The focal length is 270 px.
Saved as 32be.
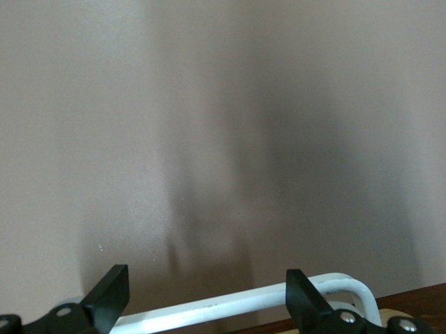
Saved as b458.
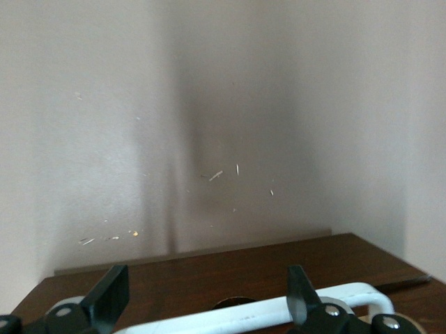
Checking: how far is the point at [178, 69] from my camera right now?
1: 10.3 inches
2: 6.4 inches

1

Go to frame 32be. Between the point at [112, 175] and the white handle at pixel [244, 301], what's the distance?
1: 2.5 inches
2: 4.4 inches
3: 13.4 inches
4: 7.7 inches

4

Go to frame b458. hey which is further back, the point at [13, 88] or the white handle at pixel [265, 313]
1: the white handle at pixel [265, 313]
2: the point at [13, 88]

2

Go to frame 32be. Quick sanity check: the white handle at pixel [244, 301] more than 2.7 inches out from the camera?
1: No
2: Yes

2

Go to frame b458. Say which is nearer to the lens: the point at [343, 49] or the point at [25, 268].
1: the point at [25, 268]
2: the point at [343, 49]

1

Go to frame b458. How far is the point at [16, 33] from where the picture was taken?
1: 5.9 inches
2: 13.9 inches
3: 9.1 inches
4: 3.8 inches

3

